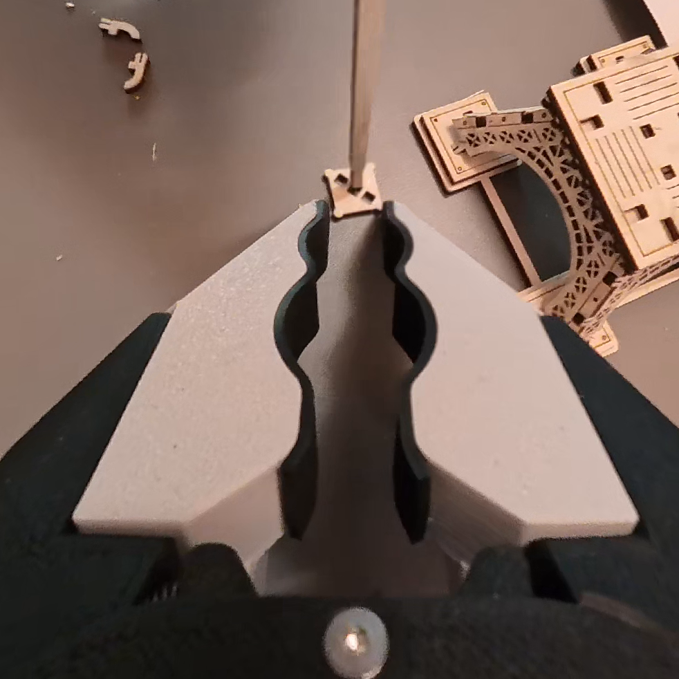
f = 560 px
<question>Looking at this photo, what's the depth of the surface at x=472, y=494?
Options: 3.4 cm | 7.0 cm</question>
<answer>7.0 cm</answer>
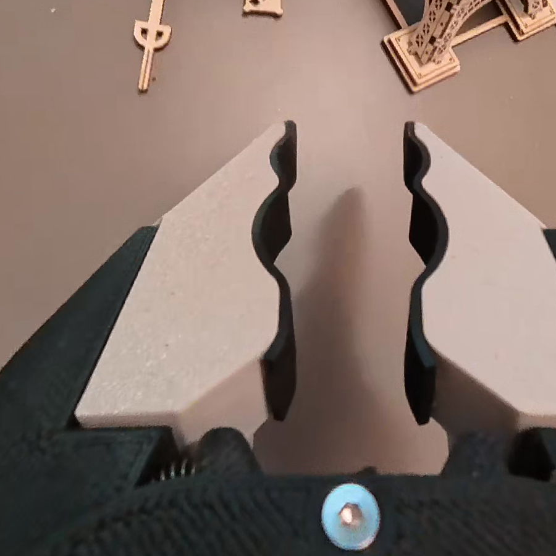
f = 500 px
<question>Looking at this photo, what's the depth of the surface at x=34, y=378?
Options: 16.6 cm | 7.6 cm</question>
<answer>7.6 cm</answer>
